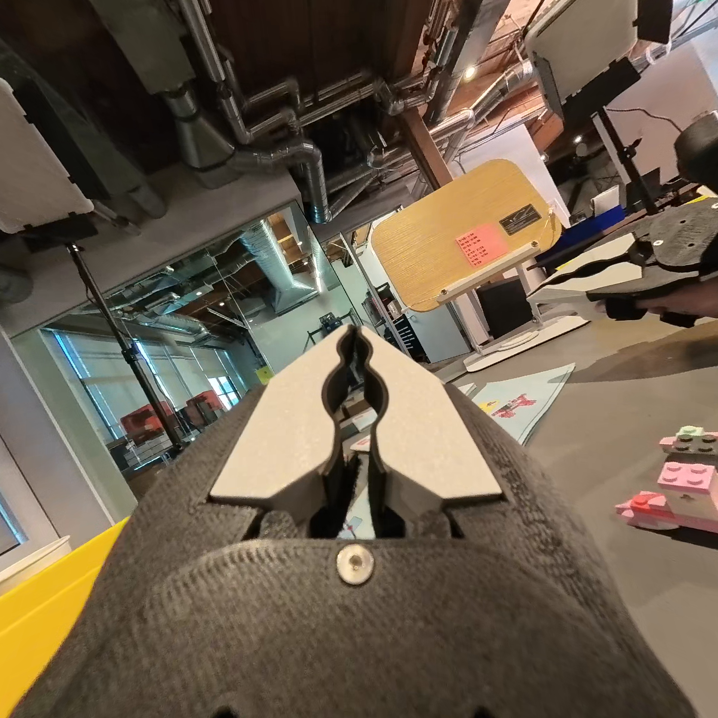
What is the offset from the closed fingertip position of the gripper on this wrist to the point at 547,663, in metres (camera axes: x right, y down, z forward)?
(0.025, 0.056, -0.112)

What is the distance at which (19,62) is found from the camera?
1.392m

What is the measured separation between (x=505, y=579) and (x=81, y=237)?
1117 millimetres

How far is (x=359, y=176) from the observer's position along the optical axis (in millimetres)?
3562

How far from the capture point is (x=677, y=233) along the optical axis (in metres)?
0.254

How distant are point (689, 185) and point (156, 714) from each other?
3.167 m

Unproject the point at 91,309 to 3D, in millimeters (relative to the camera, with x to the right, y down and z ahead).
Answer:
(-2964, -552, 3333)

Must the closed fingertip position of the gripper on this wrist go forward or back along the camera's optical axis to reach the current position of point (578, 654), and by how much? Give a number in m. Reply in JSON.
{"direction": "back", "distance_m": 0.111}

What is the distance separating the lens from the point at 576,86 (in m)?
0.832

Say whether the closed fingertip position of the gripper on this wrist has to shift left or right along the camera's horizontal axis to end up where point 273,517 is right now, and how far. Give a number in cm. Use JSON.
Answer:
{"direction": "left", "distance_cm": 1.7}

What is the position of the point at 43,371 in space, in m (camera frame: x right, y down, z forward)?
(-2.869, 0.114, 2.740)

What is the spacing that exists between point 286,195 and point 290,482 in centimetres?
331.3

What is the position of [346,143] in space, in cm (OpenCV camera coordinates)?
(-14.6, -251.6, 351.0)

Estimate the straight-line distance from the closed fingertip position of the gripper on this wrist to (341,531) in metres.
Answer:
0.221

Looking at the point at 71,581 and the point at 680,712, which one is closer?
the point at 680,712

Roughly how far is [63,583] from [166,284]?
4093 millimetres

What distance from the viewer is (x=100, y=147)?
1.923 metres

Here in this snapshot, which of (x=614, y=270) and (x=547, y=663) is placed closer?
(x=547, y=663)

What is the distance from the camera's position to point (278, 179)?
9.431ft

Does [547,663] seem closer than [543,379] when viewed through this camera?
Yes

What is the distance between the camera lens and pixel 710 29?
177.82 inches

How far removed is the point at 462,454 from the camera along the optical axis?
0.074 m

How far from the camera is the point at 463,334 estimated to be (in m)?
4.493

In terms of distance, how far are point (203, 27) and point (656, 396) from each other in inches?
101.98

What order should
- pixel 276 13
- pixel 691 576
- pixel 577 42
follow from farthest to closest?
pixel 276 13 → pixel 577 42 → pixel 691 576

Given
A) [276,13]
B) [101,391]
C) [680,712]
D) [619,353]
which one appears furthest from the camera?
[101,391]

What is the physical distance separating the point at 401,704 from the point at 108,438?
4.764 meters
